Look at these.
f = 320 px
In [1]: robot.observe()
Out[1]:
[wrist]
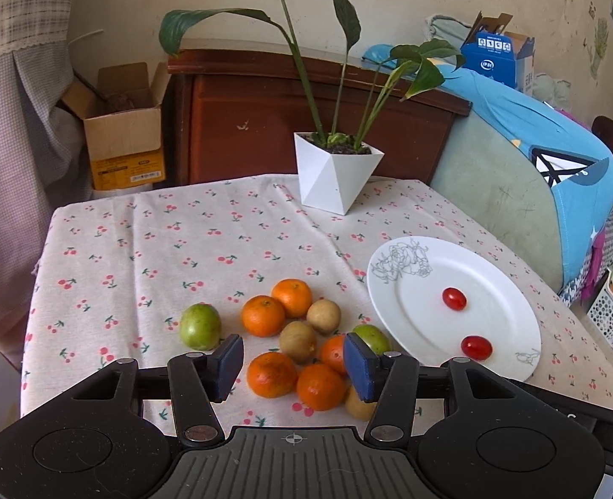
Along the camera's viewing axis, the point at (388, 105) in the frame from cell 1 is 0.42 m out.
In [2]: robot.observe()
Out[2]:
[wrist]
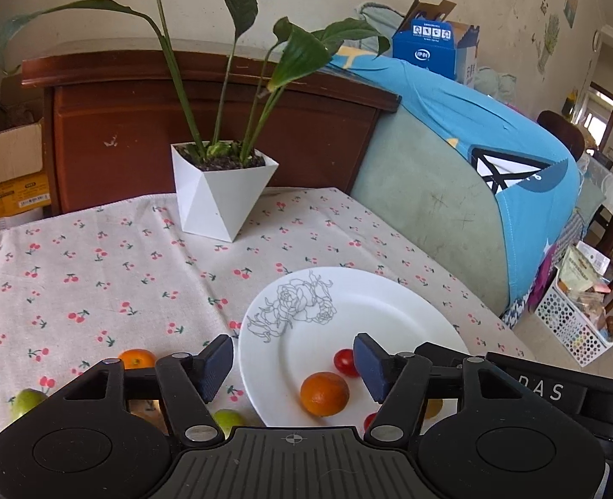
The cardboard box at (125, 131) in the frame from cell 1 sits 0.40 m from the camera.
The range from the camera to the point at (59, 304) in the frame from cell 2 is 0.19 m.
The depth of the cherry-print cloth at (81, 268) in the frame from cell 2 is 0.23 m.
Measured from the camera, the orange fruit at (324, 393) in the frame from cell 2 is 0.18 m away.
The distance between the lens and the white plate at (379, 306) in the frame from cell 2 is 0.29 m.
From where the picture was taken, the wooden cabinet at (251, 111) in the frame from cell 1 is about 0.35 m away.
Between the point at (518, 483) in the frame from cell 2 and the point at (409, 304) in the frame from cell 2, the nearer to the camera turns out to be the point at (518, 483) in the frame from cell 2.
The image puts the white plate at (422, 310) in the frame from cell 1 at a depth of 0.28 m.
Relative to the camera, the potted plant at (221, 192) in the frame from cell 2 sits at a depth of 0.28 m.
